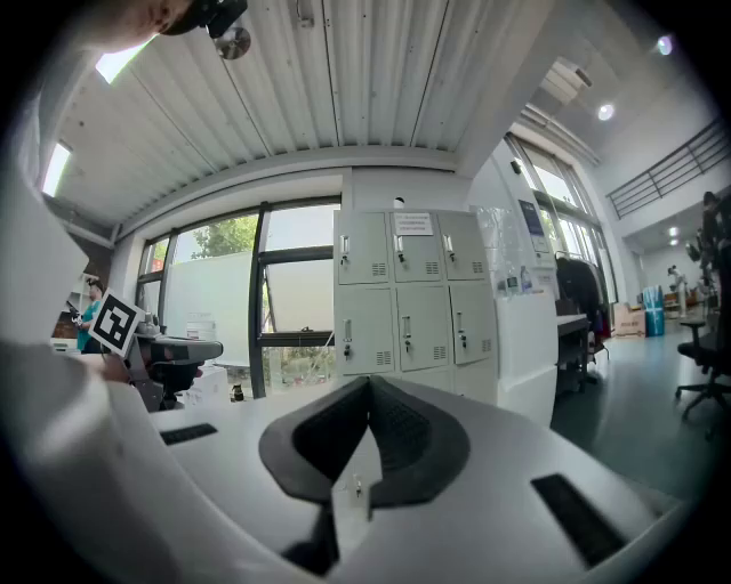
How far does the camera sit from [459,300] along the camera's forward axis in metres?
0.872

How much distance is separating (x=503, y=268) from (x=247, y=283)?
89.17 inches

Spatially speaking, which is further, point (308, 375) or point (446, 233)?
point (308, 375)

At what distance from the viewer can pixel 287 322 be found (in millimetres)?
1628

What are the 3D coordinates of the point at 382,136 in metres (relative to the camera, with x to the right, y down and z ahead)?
(0.122, -1.528, 1.335)

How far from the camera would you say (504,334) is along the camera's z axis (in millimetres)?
839

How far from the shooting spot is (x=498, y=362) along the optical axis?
833mm

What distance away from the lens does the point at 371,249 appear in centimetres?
90.8

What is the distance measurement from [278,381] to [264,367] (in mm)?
201

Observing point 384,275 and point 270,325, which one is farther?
point 270,325

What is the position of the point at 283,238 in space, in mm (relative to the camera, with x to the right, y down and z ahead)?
(-935, -592, 1727)

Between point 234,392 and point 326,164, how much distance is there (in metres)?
2.396

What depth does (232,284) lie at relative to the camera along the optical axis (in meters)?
1.623

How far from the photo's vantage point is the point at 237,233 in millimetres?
1730

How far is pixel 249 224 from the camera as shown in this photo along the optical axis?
174.0cm

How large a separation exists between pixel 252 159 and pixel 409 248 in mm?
1929

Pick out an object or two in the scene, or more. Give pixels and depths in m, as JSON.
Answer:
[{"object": "lockers", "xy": [414, 307], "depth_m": 0.863}]

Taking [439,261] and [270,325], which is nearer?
[439,261]
